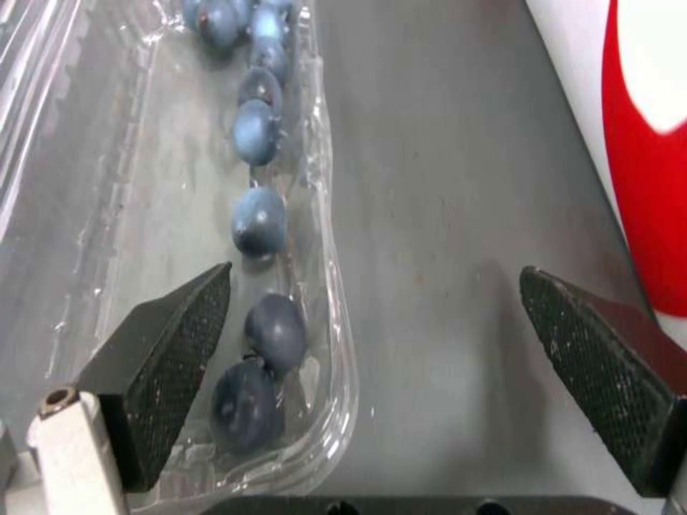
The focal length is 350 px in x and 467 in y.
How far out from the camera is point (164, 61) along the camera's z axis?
0.621ft

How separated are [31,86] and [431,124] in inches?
8.06

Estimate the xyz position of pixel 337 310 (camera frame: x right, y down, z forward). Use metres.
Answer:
(-0.002, 0.014, 0.129)

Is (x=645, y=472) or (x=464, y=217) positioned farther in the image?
(x=464, y=217)

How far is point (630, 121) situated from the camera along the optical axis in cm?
12.6

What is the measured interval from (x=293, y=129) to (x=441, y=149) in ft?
0.24

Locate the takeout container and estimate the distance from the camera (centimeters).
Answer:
(214, 236), 14.6 centimeters

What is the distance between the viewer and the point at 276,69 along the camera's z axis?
0.557ft

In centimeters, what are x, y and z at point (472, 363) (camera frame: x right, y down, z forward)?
(4.5, 2.7, 12.0)

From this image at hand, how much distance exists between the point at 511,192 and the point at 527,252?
2.5cm

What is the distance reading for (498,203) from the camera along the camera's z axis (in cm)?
15.1

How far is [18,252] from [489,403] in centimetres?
18.5

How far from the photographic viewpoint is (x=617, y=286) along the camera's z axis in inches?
5.31

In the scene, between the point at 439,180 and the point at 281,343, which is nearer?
the point at 281,343

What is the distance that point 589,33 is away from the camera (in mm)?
146

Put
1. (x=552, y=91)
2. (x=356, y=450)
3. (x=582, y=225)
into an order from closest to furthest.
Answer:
(x=356, y=450) < (x=582, y=225) < (x=552, y=91)

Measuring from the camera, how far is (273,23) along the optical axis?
177 millimetres

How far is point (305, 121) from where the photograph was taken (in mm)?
172
